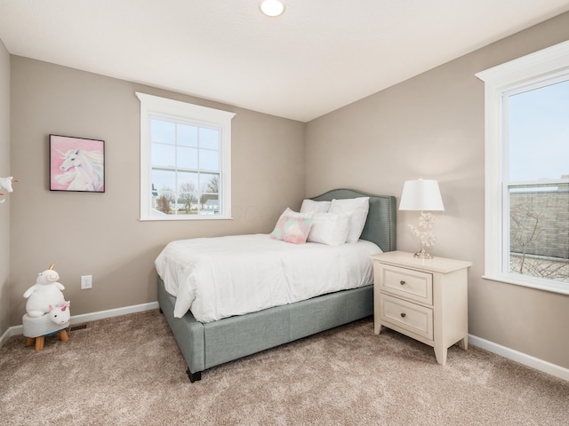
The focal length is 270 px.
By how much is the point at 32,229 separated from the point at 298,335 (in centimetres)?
256

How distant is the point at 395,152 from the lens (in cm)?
292

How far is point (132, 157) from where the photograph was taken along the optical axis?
2924mm

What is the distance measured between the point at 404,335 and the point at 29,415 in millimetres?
2517

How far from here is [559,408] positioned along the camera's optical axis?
1.51m

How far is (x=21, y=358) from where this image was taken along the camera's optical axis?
6.57 feet

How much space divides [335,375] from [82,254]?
2.58 metres

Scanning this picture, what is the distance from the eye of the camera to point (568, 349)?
5.87 ft

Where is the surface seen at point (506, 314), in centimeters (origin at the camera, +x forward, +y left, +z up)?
(208, -168, -77)

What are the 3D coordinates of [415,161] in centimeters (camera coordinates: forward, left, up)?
(272, -130, 51)

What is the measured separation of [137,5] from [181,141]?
5.19 ft

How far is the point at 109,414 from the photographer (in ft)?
4.81

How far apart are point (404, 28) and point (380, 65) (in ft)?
1.68

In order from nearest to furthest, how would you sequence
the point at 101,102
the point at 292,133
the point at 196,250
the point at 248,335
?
1. the point at 248,335
2. the point at 196,250
3. the point at 101,102
4. the point at 292,133

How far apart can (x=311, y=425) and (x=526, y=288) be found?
1.80m

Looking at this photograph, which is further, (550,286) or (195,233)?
(195,233)

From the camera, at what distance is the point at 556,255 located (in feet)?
6.34

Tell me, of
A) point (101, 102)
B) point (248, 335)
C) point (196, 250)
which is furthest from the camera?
point (101, 102)

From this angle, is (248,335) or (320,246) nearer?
(248,335)

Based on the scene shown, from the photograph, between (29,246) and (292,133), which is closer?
(29,246)

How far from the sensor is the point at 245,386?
1691 millimetres

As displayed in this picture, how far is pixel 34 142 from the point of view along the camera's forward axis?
8.13 feet

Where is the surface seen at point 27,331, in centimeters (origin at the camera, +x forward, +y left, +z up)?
(211, 198, -91)
